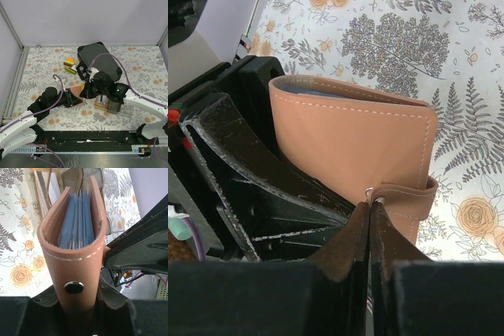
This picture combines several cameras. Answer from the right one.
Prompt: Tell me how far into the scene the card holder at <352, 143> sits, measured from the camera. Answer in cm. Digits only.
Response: 13.4

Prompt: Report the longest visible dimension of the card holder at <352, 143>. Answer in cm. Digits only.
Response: 9.0

